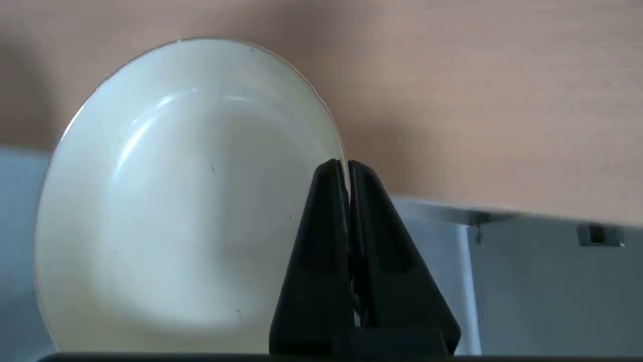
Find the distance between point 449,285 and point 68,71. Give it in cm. It comes to 92.1 centimeters.
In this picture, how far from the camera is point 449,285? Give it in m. I'd estimate 0.894 meters.
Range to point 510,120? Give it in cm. It's about 18.6 centimeters away.
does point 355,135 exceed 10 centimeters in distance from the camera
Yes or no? yes
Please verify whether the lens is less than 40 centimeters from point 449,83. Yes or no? yes
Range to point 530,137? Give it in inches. Roughly 7.2 inches.
